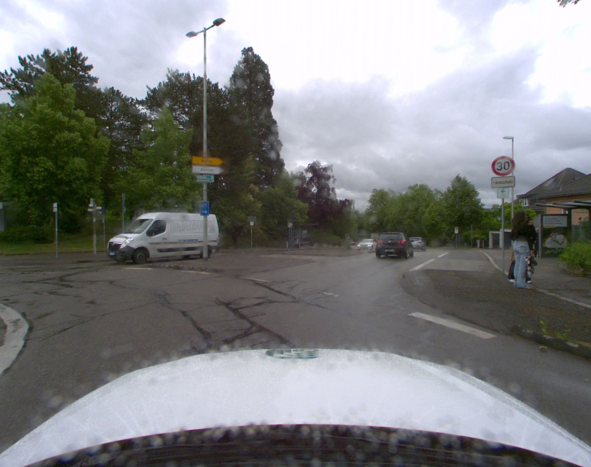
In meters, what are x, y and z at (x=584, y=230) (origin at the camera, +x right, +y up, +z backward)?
(15.05, 0.20, -17.59)

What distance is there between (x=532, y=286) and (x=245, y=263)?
9.45 meters

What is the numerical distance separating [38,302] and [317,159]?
1622 inches

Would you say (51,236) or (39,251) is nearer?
(39,251)

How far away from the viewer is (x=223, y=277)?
10.2 metres

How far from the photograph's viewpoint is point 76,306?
251 inches

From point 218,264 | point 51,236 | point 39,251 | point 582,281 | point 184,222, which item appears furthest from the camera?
point 51,236

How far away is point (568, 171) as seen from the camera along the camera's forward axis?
51.7m

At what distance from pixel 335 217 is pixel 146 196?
29696 millimetres

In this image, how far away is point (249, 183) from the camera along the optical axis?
31.3 meters

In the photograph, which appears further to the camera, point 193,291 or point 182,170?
point 182,170

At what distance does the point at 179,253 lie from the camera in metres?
16.3

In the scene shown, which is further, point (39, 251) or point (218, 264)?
point (39, 251)

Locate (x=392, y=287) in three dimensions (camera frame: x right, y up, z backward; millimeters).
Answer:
(2404, -1308, -8300)

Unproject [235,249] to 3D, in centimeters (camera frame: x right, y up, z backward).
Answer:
(-514, -134, -2813)

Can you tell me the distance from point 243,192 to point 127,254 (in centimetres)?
1790

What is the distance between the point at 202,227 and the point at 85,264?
5575mm

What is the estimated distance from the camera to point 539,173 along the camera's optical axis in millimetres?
9365

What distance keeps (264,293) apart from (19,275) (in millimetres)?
9518

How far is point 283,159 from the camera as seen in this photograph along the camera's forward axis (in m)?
47.7

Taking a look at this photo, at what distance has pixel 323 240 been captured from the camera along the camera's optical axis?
46712 millimetres

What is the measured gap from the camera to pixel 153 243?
15090 millimetres

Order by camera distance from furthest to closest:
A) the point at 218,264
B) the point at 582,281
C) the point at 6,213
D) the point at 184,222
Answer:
the point at 6,213 > the point at 184,222 > the point at 218,264 > the point at 582,281
